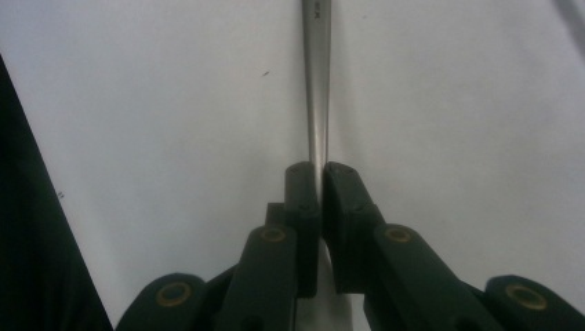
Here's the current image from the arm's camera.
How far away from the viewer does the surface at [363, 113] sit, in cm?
13.2
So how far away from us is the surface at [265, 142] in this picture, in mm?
134
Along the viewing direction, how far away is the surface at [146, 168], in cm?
13.6
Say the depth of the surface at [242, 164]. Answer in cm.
13.4
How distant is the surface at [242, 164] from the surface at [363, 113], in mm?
58
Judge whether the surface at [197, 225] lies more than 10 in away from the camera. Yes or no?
No.
